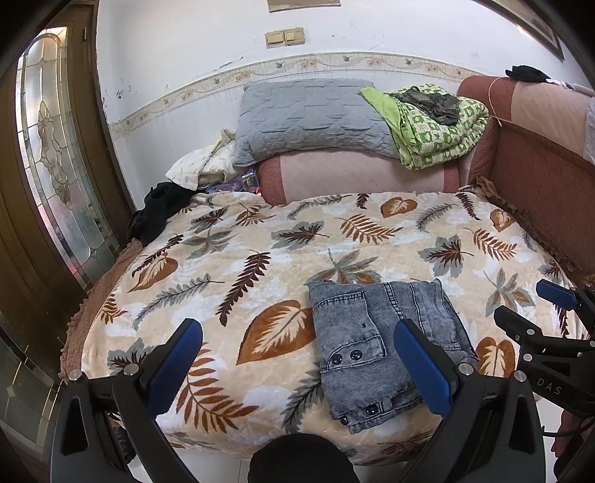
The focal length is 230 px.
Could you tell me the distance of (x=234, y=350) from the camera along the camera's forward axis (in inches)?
13.48

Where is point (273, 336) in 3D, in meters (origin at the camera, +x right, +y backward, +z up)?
(-0.039, -0.357, -0.132)

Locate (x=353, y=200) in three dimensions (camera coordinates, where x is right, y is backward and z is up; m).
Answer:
(0.193, -0.745, 0.190)

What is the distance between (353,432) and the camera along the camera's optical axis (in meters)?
0.20

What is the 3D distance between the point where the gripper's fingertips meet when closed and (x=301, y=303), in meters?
0.29

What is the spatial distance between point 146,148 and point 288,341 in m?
1.29

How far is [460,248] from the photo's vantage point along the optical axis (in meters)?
0.47

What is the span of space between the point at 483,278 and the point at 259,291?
1.620ft

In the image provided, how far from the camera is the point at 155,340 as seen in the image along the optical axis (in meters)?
0.36

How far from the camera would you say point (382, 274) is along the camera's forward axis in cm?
45.3

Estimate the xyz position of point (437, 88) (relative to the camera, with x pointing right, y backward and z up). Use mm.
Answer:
(626, -656, 743)

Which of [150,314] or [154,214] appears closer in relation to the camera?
[150,314]

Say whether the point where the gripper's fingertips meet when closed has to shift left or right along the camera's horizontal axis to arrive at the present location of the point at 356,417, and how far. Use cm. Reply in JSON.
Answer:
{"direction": "right", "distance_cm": 7.0}

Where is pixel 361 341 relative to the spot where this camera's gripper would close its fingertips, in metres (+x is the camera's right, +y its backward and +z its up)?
(0.083, -0.141, -0.076)

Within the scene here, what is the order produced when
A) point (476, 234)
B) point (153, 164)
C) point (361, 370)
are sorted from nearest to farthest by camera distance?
point (361, 370)
point (476, 234)
point (153, 164)

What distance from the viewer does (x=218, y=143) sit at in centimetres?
81.5

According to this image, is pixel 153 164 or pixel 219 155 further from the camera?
pixel 153 164

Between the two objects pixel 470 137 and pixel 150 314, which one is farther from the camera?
pixel 470 137

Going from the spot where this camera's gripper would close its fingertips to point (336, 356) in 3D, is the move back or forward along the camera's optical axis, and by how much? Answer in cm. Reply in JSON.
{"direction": "forward", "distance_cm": 13.2}

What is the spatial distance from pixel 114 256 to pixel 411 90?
5.422 feet

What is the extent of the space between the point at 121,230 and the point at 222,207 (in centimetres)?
77.0

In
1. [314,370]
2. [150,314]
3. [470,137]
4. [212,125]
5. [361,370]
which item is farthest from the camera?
[212,125]

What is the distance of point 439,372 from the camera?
6.5cm

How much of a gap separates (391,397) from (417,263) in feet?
1.07

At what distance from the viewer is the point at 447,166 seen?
70.8 centimetres

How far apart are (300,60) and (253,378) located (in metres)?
1.14

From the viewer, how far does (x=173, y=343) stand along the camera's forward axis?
8.5 cm
